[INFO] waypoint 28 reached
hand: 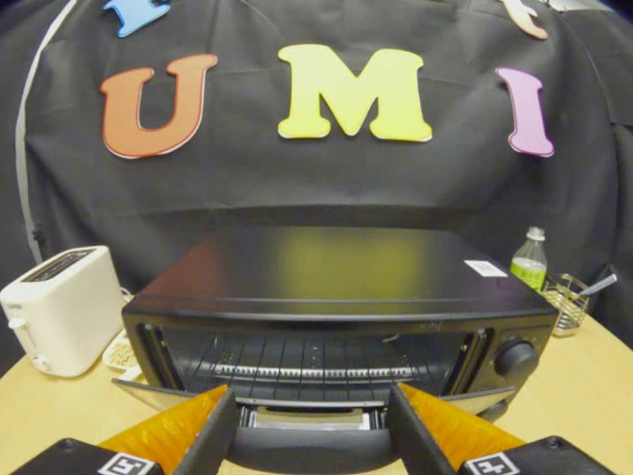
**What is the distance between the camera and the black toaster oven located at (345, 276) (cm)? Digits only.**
23.4

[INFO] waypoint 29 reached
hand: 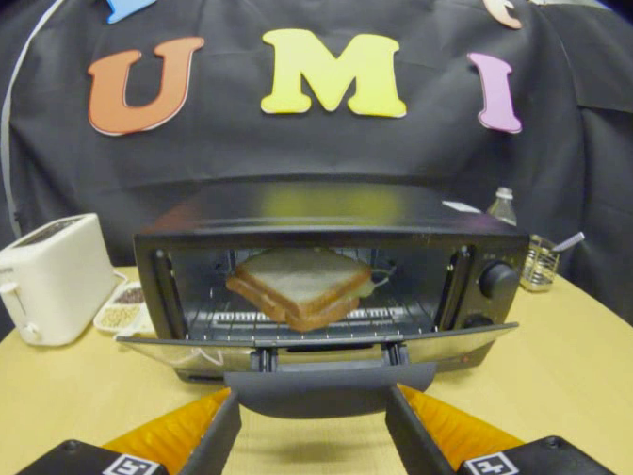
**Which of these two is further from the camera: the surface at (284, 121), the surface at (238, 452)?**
surface at (284, 121)

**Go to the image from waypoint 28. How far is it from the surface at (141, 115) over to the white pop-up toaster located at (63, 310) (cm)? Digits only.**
59.1

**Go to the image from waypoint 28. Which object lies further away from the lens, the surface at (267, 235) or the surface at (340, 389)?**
surface at (267, 235)

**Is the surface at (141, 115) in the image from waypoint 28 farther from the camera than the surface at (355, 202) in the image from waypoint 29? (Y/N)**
Y

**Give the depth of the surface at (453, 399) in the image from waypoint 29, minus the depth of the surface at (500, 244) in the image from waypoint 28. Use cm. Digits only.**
-47.3

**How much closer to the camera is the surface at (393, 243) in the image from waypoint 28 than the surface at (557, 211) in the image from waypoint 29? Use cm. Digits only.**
47.3

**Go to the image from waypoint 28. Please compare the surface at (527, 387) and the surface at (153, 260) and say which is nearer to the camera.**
surface at (527, 387)

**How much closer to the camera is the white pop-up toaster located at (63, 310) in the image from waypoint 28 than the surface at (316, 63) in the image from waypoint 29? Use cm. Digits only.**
39.6

